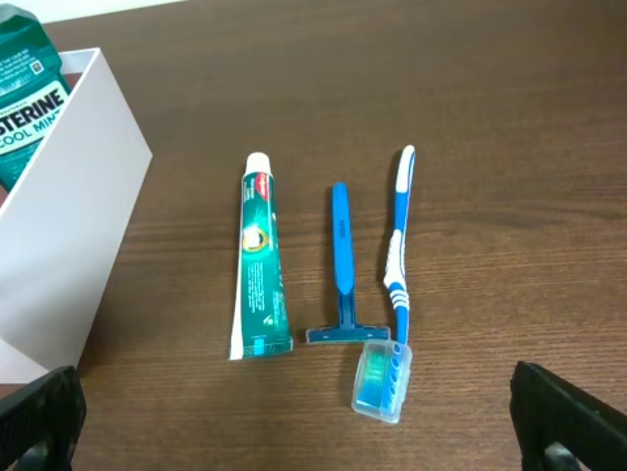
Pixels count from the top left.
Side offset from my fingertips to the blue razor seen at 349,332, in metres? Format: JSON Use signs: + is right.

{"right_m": 0.033}

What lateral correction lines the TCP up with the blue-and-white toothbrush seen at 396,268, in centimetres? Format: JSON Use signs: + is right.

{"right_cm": 6.1}

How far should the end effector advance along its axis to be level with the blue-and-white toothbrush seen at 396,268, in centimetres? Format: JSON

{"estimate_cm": 13.8}

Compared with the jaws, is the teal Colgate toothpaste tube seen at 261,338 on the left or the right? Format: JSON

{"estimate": "left"}

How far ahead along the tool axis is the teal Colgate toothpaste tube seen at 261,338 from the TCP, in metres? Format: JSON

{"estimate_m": 0.108}

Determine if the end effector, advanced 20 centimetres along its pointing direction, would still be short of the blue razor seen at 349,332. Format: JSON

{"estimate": false}

